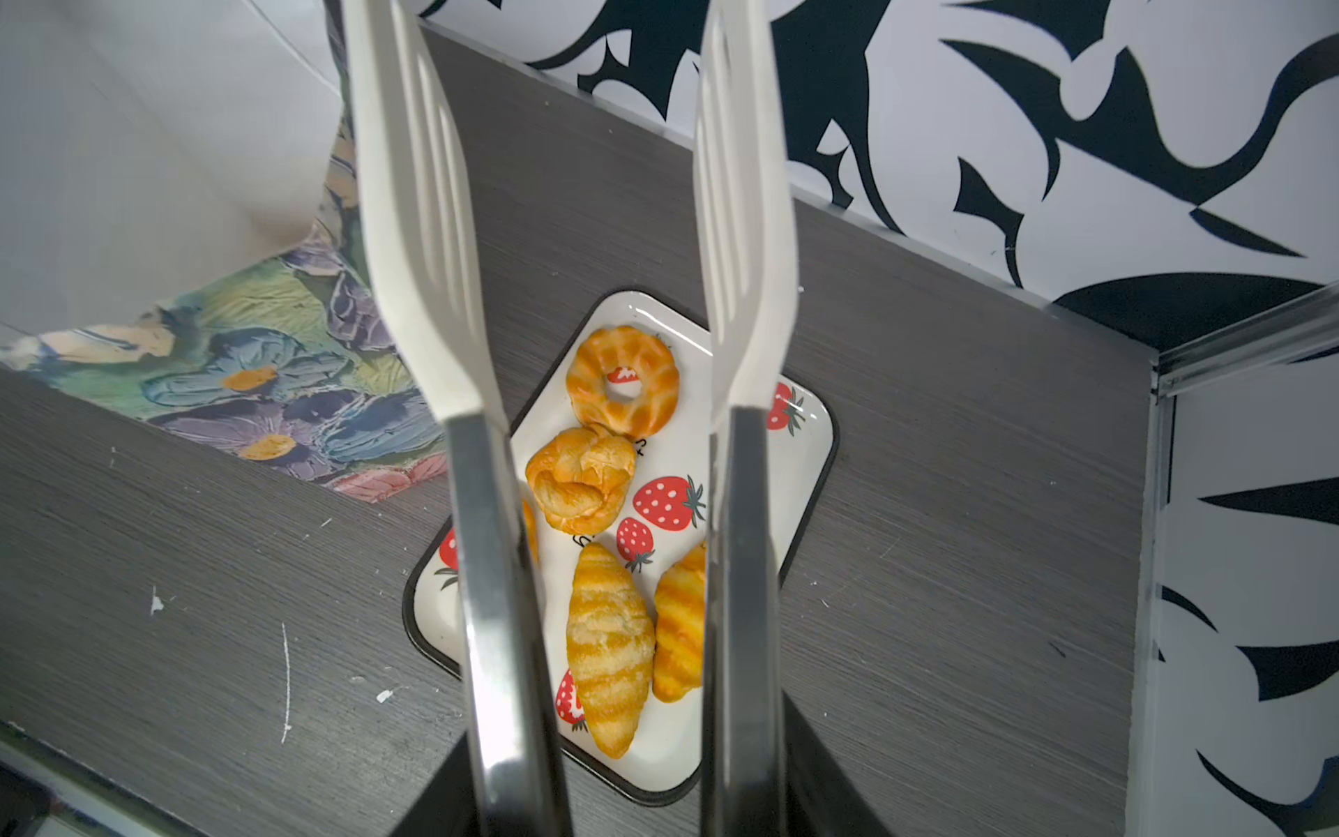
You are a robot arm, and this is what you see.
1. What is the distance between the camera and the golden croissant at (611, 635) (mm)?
~343 mm
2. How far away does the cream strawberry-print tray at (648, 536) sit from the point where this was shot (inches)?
~16.2 in
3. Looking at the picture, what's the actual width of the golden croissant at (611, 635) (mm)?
~64 mm
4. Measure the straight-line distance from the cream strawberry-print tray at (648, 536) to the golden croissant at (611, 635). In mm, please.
~90 mm
